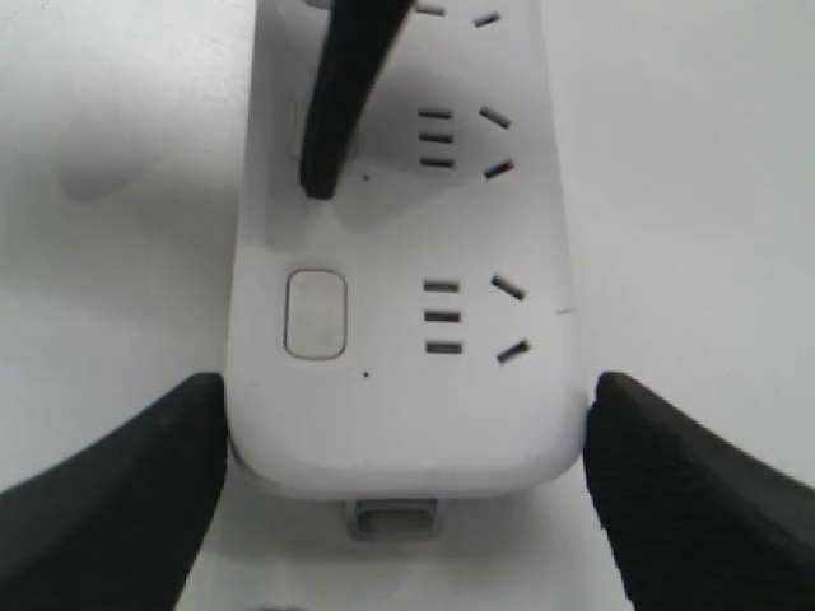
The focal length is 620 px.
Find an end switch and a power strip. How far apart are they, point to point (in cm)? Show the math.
End switch: at (315, 315), depth: about 11.6 cm
Power strip: at (396, 407), depth: about 11.2 cm
Difference in the image plane: about 2.2 cm
Depth difference = 11.6 - 11.2 = 0.4 cm
Distance = sqrt(difference in the image plane^2 + depth difference^2) = sqrt(2.2^2 + 0.4^2) = 2.2 cm
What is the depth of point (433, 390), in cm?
11.4
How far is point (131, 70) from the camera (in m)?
0.161
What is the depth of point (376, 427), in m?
0.111
